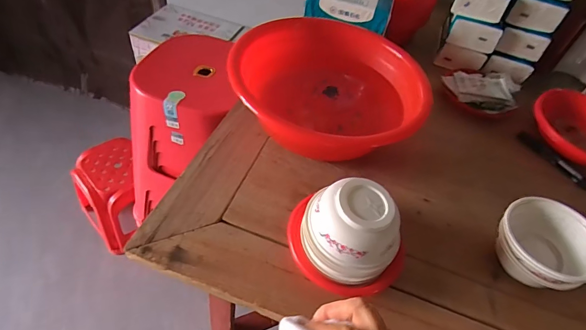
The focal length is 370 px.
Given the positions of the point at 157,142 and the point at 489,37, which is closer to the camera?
the point at 489,37

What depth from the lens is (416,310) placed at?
426 mm

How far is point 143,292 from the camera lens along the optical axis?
1207 mm

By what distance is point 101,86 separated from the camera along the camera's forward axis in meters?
1.74

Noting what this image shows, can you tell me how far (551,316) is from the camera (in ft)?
1.48

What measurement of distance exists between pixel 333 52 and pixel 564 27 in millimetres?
521

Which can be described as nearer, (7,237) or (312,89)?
(312,89)

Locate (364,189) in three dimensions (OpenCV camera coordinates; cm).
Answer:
(8.0, 2.7, 40.4)

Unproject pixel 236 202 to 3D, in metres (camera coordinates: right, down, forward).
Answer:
(-0.076, 0.050, 0.489)

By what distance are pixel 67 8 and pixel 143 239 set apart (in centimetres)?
145.7

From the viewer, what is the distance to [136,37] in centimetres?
119.3

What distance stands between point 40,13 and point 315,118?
154.6 cm

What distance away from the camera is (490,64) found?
2.442 feet

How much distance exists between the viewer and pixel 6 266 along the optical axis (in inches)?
48.79

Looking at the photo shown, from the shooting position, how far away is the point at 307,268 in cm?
42.3

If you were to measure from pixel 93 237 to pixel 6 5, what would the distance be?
1.10 metres

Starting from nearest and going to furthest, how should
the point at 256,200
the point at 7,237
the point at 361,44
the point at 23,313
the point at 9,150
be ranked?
the point at 256,200 → the point at 361,44 → the point at 23,313 → the point at 7,237 → the point at 9,150

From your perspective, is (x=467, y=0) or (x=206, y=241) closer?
(x=206, y=241)

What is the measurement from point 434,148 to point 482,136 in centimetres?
12.8

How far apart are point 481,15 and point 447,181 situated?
342mm

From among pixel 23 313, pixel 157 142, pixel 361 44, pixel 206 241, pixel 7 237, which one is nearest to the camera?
pixel 206 241

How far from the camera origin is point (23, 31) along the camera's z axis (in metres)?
1.66

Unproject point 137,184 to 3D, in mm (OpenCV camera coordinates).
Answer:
(-421, 54, 997)
